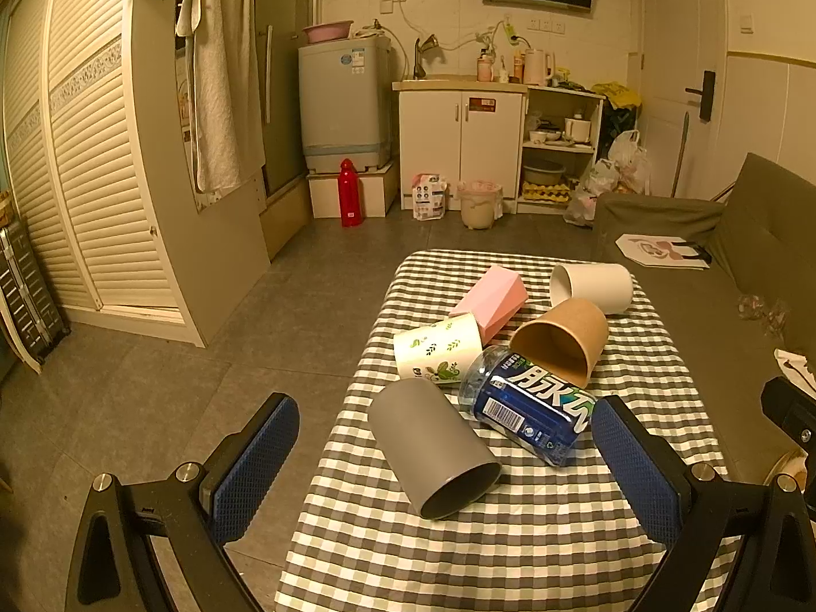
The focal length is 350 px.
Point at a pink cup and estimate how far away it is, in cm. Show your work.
Pixel: (491, 300)
Endpoints: (474, 285), (510, 318)
Apparent size = sqrt((510 - 474)^2 + (318 - 285)^2) = 49 px
Real size ≈ 5.7 cm
Distance = focal length * real size / apparent size = 350 * 5.7 / 49 = 40.7 cm
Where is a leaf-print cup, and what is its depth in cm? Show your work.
Pixel: (439, 354)
Endpoints: (395, 364), (482, 343)
Apparent size = sqrt((482 - 395)^2 + (364 - 343)^2) = 89 px
Real size ≈ 8.4 cm
Distance = focal length * real size / apparent size = 350 * 8.4 / 89 = 33.0 cm
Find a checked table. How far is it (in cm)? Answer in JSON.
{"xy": [516, 564], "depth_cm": 20.2}
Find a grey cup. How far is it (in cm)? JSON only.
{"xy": [430, 446], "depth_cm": 22.7}
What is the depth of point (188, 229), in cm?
96.4
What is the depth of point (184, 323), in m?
1.025
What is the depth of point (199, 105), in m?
0.866
